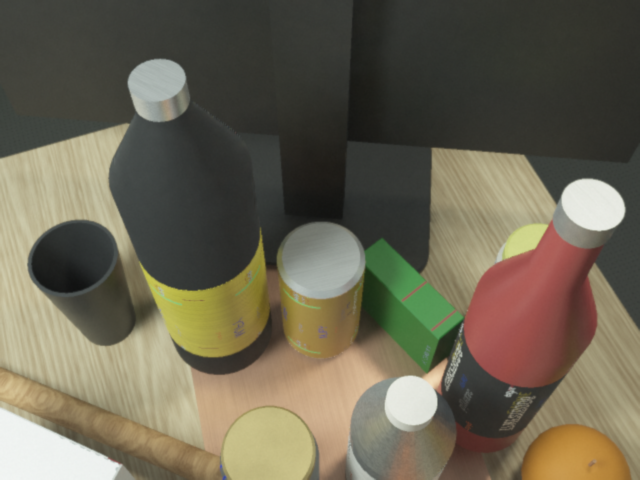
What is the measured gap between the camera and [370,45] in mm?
552

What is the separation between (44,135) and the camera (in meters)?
1.56

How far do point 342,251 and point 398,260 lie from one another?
0.07 meters

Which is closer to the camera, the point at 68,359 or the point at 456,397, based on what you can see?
the point at 456,397

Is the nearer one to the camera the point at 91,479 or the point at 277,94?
the point at 91,479

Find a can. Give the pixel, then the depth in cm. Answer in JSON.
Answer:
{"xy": [321, 288], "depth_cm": 54.4}

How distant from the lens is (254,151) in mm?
750

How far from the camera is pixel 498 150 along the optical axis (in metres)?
0.64

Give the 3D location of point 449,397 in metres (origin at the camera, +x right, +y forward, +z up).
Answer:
(0.097, 0.565, -0.118)

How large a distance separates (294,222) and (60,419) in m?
0.27

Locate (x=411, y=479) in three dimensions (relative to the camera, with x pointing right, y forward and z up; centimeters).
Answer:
(5.8, 47.3, -15.1)

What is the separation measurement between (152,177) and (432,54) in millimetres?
242

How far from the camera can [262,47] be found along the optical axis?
0.56 m

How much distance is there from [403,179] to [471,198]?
2.72 inches

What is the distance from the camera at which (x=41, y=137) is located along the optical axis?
155.4 centimetres

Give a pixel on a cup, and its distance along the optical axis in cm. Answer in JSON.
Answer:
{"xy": [77, 269], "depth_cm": 62.6}

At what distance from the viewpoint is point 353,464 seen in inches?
20.27

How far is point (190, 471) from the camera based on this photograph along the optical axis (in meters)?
0.57

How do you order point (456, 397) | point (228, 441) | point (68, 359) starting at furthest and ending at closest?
point (68, 359) → point (456, 397) → point (228, 441)
